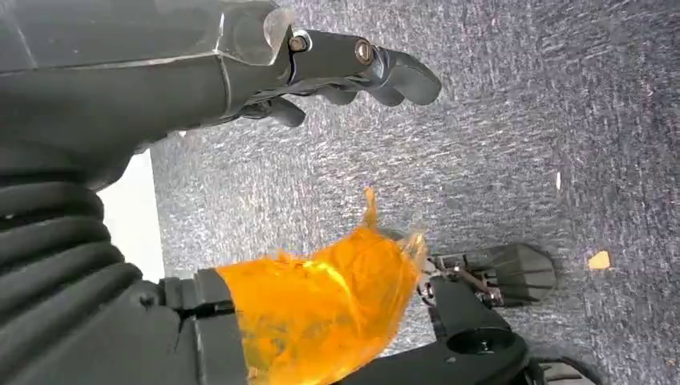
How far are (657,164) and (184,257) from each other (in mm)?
1258

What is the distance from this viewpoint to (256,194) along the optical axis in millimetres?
948

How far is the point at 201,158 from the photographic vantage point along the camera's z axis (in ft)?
3.573

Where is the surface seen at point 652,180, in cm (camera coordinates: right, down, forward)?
(41.7, -1.8, 46.2)

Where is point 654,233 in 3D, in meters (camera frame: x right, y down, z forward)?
(0.423, 0.053, 0.465)

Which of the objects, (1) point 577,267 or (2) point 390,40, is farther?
(2) point 390,40

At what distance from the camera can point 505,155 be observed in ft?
1.862

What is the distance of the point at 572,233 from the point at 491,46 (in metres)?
0.326

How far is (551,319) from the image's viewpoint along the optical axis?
0.547 metres

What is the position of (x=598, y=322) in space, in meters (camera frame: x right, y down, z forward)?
(0.380, 0.192, 0.510)

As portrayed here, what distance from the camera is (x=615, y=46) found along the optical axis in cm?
47.5

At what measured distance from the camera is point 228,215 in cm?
102.6

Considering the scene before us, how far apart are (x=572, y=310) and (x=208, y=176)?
38.87 inches

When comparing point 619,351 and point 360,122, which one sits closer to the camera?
point 619,351

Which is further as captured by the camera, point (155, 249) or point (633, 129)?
point (155, 249)

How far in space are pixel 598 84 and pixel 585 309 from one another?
0.335 meters

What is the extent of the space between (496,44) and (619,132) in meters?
0.228

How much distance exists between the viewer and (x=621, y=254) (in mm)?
487

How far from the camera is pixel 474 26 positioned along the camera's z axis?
585 mm

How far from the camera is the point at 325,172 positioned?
799 mm

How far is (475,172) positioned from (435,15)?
0.296m

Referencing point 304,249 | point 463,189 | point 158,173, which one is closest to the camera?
point 463,189

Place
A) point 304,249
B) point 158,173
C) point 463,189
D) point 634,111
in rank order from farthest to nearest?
point 158,173
point 304,249
point 463,189
point 634,111
